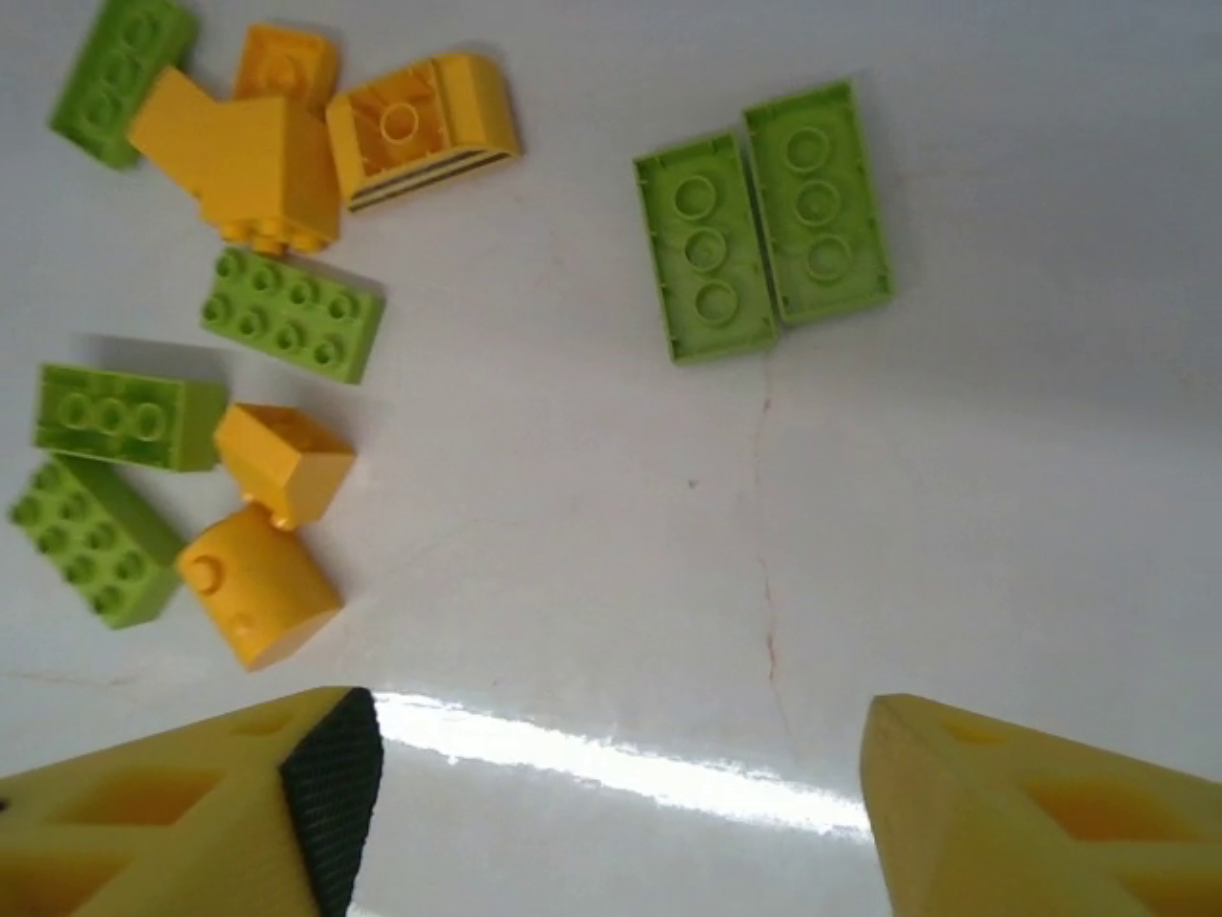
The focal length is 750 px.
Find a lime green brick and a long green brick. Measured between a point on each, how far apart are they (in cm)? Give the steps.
Lime green brick: pixel (104, 415), depth ≈ 26.5 cm
Long green brick: pixel (715, 297), depth ≈ 22.4 cm
Offset across the image ≈ 21.4 cm
Depth offset = 26.5 - 22.4 = 4.1 cm
Distance = sqrt(offset across the image^2 + depth offset^2) = sqrt(21.4^2 + 4.1^2) = 21.8 cm
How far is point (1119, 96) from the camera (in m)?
0.205
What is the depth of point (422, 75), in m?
0.234
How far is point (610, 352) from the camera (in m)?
0.240
